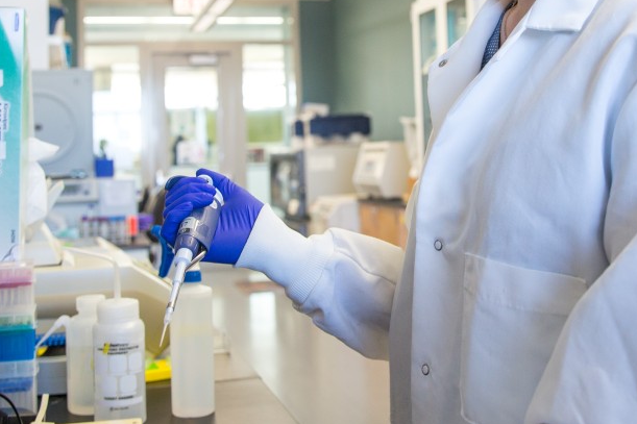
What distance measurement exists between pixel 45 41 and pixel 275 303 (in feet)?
10.4

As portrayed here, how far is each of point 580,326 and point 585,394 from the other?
0.17 ft

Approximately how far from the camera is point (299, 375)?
4.03 m

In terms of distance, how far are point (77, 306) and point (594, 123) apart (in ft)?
3.25

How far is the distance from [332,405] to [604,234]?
2984 millimetres

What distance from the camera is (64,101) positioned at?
3.23 meters

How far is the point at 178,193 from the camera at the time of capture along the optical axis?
1.09m

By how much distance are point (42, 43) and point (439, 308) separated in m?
2.62

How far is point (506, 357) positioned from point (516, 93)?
11.1 inches

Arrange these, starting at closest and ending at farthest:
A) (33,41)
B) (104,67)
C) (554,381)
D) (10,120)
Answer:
(554,381) → (10,120) → (33,41) → (104,67)

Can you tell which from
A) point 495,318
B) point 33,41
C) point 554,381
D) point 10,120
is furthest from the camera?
point 33,41

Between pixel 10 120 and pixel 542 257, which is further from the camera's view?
pixel 10 120

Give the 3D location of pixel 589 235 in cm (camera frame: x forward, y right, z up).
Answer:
(72, 24, -2)

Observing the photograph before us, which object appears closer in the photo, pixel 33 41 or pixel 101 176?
pixel 33 41

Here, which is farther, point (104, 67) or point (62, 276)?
point (104, 67)

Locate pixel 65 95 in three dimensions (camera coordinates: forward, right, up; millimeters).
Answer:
(3235, -1039, 480)

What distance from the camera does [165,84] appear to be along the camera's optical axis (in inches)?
337

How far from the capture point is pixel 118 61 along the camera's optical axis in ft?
27.6

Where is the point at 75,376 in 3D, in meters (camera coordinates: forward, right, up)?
(1.33, -0.40, -0.27)

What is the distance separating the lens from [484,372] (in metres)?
0.80

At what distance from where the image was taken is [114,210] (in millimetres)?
3493

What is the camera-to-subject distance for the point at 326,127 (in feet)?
23.6

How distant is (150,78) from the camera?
27.7ft
